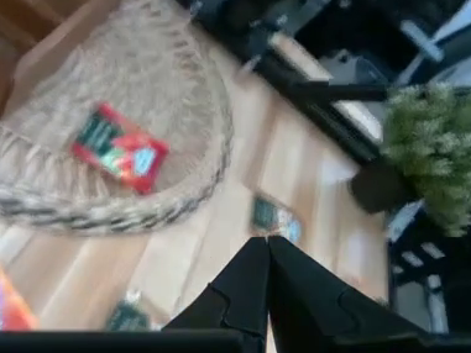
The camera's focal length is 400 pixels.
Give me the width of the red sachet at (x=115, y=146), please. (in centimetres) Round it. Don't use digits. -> Seven centimetres.
